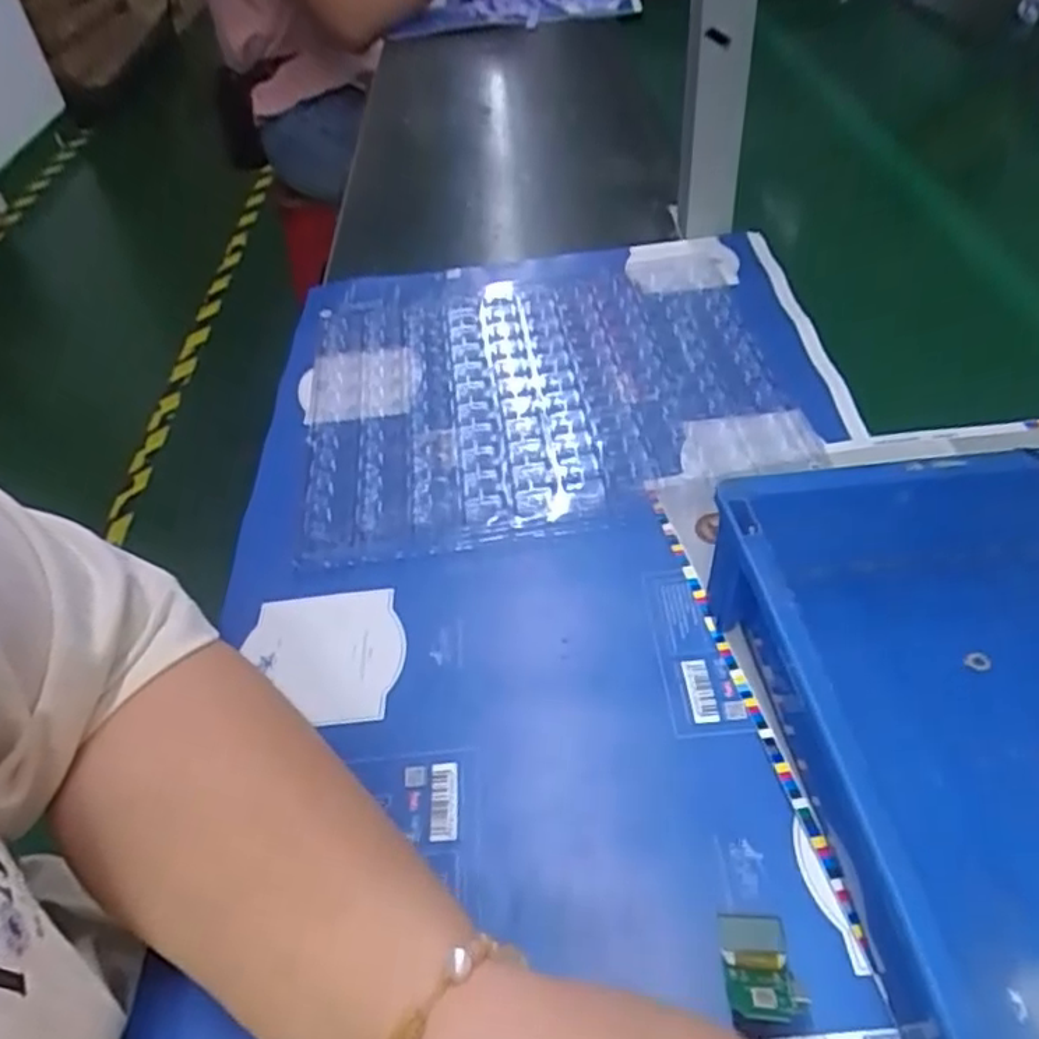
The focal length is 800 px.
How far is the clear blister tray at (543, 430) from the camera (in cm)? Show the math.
Opposite edges: (308, 458), (787, 399)
Actual size ≈ 31.3 cm
Size in the image = √((787 - 308)² + (458 - 399)²) = 483 px
Distance = focal length · actual size / size in the image = 800 · 31.3 / 483 = 51.8 cm
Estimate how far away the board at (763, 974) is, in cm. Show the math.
Opposite edges: (754, 914), (773, 1035)
Actual size ≈ 4.2 cm
Size in the image = √((773 - 754)² + (1035 - 914)²) = 122 px
Distance = focal length · actual size / size in the image = 800 · 4.2 / 122 = 27.5 cm
